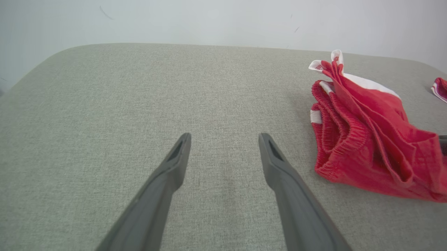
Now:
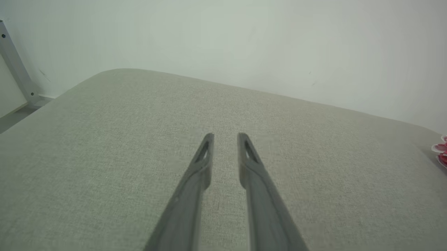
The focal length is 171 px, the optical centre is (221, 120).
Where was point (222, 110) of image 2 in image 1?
[193, 74]
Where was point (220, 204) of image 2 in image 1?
[200, 179]
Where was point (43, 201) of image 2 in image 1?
[0, 214]
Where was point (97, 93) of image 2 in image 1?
[44, 80]
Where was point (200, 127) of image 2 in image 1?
[169, 97]
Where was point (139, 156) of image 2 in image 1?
[100, 143]
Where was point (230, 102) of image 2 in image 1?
[202, 63]
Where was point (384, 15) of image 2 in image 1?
out of view
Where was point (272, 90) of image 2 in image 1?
[252, 44]
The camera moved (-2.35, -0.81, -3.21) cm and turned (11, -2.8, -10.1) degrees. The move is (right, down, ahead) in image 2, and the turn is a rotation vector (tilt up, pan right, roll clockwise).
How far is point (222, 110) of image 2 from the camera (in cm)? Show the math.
In image 1: (193, 74)
Lens distortion: small
Corrected for the turn = (193, 74) rotated by (-11, 2.8, 10.1) degrees = (208, 105)
Shift in x = 208 − 222 = -14 px
Pixels from centre = 208 − 221 = -13 px
Depth = (focal length × move right − pixels from centre × move ahead) / shift = (171 × (-2.35) − (-13) × (-3.21)) / (-14) = (-401.85 − 41.73) / (-14) = -443.58 / (-14) = 31.7 cm
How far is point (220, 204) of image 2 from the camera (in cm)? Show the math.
In image 1: (200, 179)
Lens distortion: small
Corrected for the turn = (200, 179) rotated by (-11, 2.8, 10.1) degrees = (193, 214)
Shift in x = 193 − 220 = -27 px
Pixels from centre = 193 − 221 = -28 px
Depth = (focal length × move right − pixels from centre × move ahead) / shift = (171 × (-2.35) − (-28) × (-3.21)) / (-27) = (-401.85 − 89.88) / (-27) = -491.73 / (-27) = 18.2 cm
